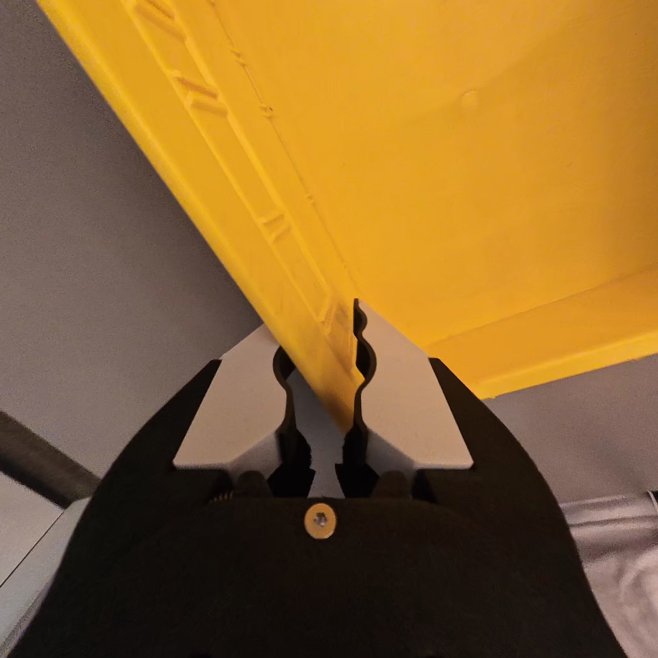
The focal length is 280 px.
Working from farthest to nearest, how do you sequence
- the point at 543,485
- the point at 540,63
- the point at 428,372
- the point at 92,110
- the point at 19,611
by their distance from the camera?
the point at 19,611 → the point at 92,110 → the point at 540,63 → the point at 428,372 → the point at 543,485

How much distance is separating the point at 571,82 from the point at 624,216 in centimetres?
7.9

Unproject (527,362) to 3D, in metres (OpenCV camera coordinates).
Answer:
(0.117, 0.020, 0.162)

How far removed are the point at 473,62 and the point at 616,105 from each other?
0.240 feet

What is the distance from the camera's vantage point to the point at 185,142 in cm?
7.8

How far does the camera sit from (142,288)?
0.21 metres

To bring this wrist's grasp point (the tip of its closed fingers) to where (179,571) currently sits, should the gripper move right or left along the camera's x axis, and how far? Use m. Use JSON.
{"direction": "left", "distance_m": 0.023}

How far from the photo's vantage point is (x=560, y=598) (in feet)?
0.14

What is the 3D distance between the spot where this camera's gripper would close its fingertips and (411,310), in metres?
0.08

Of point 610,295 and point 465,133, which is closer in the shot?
point 465,133

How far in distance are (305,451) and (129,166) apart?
0.27 m

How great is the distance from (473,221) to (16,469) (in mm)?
2837

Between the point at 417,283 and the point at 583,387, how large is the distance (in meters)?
0.17

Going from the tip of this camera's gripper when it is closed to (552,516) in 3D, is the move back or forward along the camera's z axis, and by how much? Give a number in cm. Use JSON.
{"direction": "back", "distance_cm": 9.9}

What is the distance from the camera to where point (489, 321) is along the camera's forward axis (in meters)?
0.20

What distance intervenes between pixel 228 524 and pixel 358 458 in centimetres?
4.0

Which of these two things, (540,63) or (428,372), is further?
(540,63)

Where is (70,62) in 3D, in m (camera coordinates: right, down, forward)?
(-0.133, -0.137, 0.142)

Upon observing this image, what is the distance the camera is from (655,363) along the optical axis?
20.4 centimetres

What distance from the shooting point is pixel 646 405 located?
0.22 meters

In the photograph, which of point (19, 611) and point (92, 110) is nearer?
point (92, 110)

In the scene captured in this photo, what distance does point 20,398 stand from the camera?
28.3 centimetres

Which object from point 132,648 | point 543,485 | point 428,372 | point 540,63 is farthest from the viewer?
point 540,63

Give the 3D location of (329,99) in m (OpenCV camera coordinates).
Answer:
(0.000, -0.118, 0.142)

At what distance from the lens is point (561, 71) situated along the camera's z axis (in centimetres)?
12.9

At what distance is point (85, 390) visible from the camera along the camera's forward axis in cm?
26.9

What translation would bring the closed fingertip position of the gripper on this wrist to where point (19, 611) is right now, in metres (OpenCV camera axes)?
(-1.606, 1.477, 1.278)
